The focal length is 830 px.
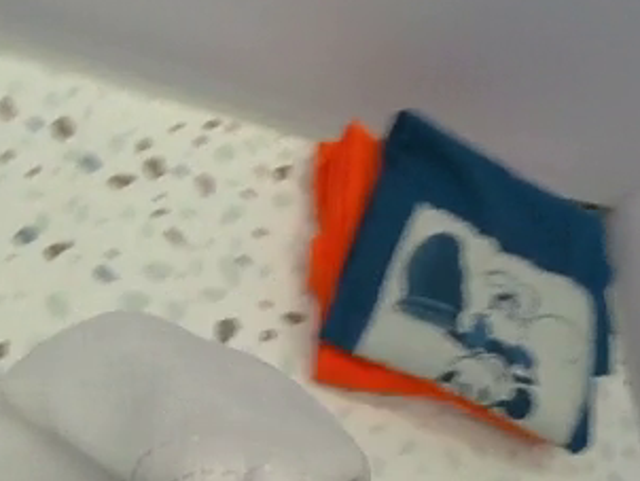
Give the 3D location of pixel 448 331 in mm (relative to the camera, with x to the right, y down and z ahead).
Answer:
(89, 65, 578)

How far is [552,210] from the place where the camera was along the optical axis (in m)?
0.67

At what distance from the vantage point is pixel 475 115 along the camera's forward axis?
75.4 cm

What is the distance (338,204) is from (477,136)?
0.20 m

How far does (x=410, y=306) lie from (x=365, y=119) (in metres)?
0.23

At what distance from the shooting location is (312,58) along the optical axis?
68.5 centimetres

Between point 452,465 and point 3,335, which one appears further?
point 452,465

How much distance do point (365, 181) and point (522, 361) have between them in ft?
0.59

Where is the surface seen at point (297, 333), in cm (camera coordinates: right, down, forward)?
(-1.7, 6.9, 60.4)

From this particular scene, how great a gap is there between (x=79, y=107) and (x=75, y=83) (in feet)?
0.07

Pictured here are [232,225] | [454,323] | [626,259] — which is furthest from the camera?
[626,259]

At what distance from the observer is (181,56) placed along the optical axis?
669 mm

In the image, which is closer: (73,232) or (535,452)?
(73,232)

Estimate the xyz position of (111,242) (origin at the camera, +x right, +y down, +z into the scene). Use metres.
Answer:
(-0.144, 0.002, 0.569)

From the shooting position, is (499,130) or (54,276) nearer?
(54,276)

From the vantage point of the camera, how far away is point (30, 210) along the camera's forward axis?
21.70 inches

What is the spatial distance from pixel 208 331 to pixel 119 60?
0.765 ft

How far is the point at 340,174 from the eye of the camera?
658 mm

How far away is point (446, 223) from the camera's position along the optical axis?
2.031ft

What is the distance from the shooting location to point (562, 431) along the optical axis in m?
0.60

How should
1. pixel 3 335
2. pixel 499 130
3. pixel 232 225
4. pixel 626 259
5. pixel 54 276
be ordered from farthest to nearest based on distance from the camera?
pixel 626 259, pixel 499 130, pixel 232 225, pixel 54 276, pixel 3 335

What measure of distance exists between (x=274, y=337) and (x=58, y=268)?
0.519 ft

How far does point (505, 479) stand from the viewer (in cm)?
62.4
